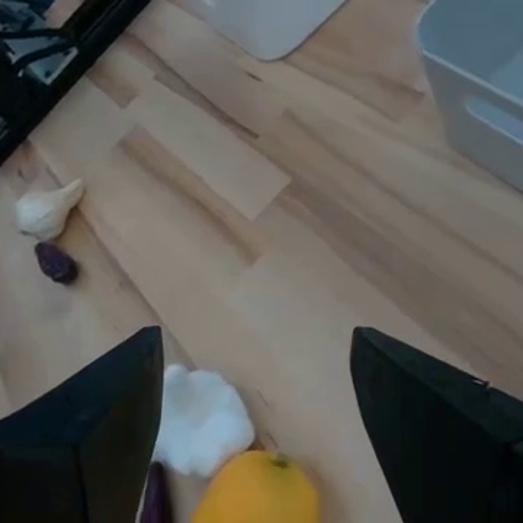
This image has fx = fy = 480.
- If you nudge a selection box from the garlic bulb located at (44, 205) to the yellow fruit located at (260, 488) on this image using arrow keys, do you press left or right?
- right
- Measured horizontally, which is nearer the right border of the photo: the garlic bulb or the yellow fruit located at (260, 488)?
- the yellow fruit
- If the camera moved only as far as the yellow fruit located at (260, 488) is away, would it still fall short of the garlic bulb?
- yes
